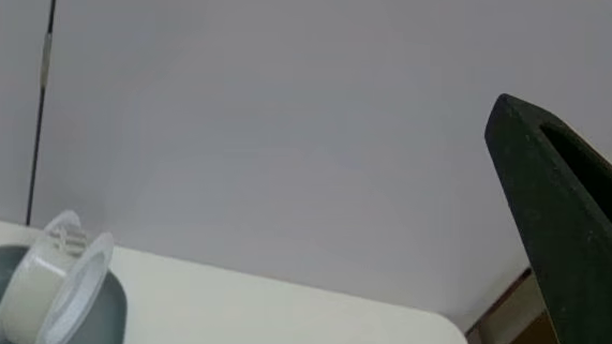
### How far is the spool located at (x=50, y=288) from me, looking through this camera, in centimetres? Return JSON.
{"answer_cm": 43.8}

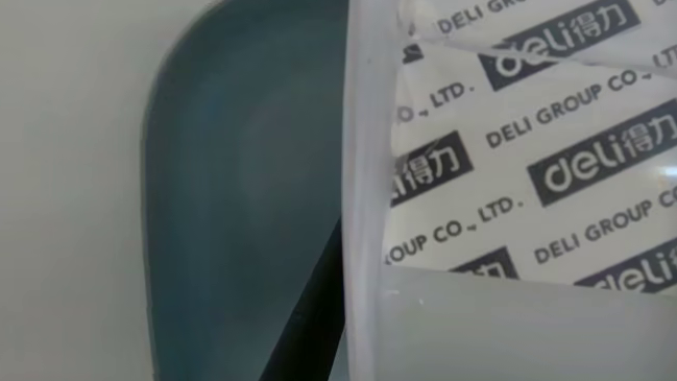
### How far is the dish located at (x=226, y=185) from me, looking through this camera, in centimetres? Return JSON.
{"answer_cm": 18.3}

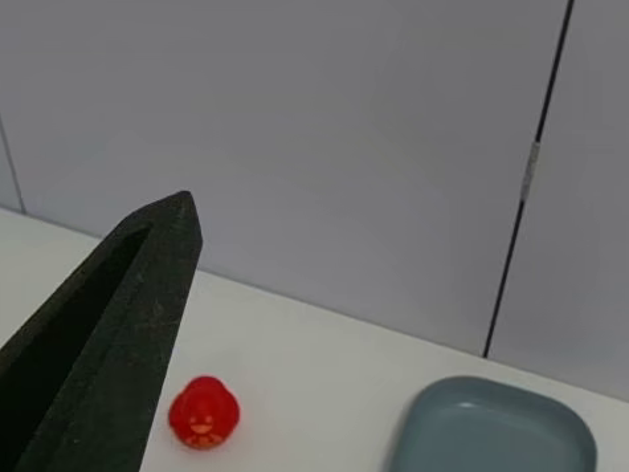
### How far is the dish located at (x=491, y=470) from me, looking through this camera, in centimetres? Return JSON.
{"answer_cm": 58.4}

